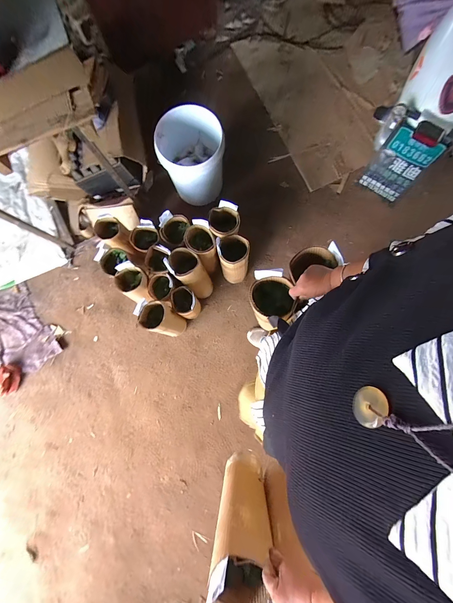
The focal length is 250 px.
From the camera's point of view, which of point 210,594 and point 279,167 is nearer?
point 210,594

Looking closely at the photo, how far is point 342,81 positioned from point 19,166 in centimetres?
188.0

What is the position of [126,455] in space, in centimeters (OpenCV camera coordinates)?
(-52.7, 80.9, 131.0)

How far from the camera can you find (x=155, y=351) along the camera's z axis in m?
1.348

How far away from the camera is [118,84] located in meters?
1.215

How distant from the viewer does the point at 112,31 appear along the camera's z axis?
3.625 ft

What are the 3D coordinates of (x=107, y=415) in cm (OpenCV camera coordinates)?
(-63.5, 60.8, 132.9)

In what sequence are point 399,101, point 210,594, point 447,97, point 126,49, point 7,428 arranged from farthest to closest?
point 7,428, point 126,49, point 399,101, point 447,97, point 210,594

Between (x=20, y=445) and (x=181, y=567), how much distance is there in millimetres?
1014

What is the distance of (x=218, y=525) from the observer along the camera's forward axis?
1.763ft

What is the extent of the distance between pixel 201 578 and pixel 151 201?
1953 millimetres

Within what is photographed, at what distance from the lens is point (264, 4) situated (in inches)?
51.97

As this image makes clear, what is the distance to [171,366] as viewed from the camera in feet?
4.414

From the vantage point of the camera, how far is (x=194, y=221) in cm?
101.8

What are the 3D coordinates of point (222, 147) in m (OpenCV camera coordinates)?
(-0.019, -0.722, 1.169)

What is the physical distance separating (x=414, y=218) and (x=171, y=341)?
1496 mm

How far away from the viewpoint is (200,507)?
4.096 ft

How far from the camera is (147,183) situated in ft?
4.469

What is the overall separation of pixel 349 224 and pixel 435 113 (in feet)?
1.901

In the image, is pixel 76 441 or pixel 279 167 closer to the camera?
pixel 76 441

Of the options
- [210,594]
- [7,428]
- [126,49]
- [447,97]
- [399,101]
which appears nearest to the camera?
[210,594]

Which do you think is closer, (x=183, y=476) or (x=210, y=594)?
(x=210, y=594)

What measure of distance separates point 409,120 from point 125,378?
1.671 metres
